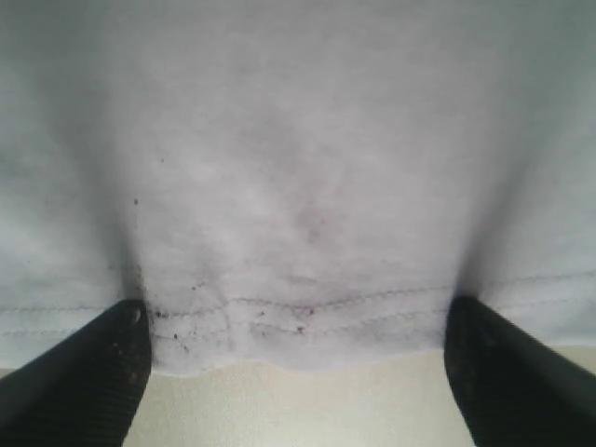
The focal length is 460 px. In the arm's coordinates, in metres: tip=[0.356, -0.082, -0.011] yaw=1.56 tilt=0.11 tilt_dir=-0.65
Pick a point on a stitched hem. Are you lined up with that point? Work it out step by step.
Stitched hem: at (298, 318)
Spot straight below the gripper: (295, 319)
Gap right in the picture ≈ 0.001 m
Gap up in the picture ≈ 0.001 m
Picture right, in the arm's axes = (cos(yaw), sin(yaw)) = (cos(1.56), sin(1.56)) = (0.011, 1.000)
Picture up, in the arm's axes = (-sin(yaw), cos(yaw)) = (-1.000, 0.011)
Move = gap right × picture right + gap up × picture up = 0.001 × (0.011, 1.000) + 0.001 × (-1.000, 0.011) = (-0.001, 0.001) m
New position = tip + move = (0.356, -0.082) + (-0.001, 0.001) = (0.355, -0.081) m
Distance to move = √((-0.001)² + 0.001²) = 0.001 m
Lined up (within 0.02 m)? 0.001 < 0.02, so yes
